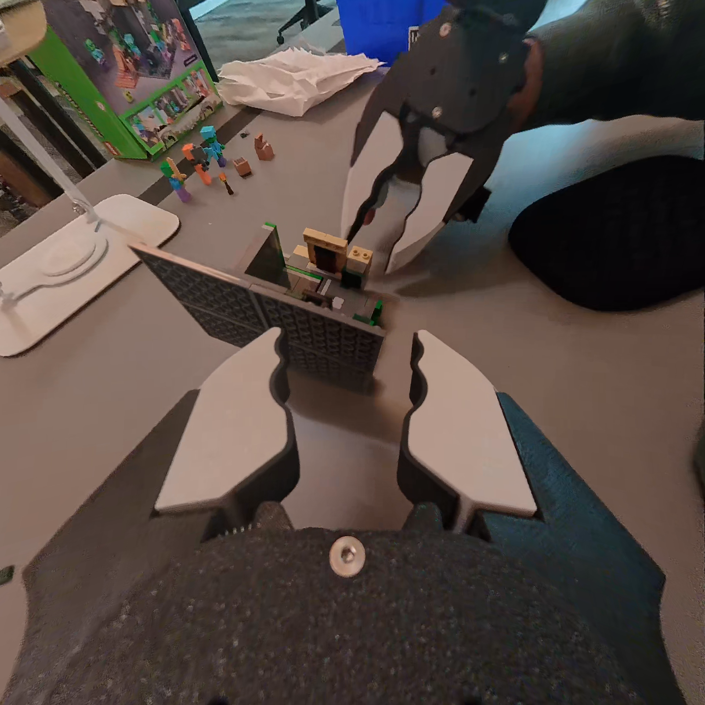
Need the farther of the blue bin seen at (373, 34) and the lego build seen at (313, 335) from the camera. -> blue bin
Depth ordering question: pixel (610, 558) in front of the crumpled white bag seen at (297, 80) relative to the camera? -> yep
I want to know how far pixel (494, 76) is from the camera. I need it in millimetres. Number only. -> 179
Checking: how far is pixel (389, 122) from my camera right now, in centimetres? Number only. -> 20.7
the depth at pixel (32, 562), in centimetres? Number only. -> 18.9
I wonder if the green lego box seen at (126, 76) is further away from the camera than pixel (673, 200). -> yep
